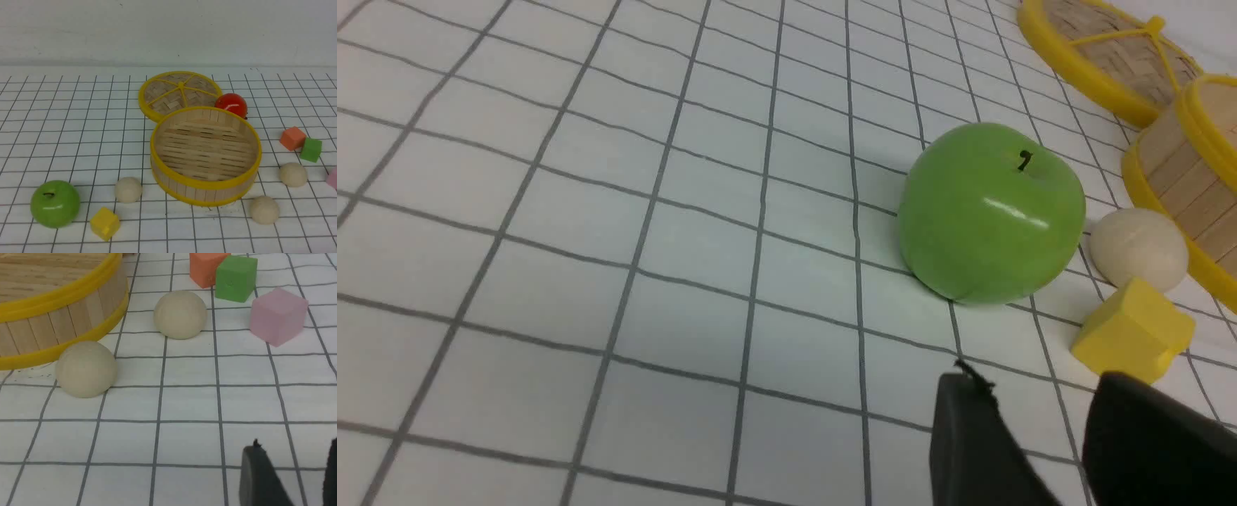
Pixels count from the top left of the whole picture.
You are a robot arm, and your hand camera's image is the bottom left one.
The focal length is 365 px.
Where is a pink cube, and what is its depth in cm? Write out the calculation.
Location: (278, 316)
Edges: (251, 306), (303, 328)
Span in pixels = √((303 - 251)² + (328 - 306)²) = 56 px
Actual span ≈ 5.1 cm
Distance = focal length × actual span / span in pixels = 365 × 5.1 / 56 = 33.2 cm
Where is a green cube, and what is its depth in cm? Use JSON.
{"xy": [235, 277], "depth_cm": 38.0}
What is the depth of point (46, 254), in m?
0.47
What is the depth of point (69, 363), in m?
0.30
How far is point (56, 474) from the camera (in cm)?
26.9
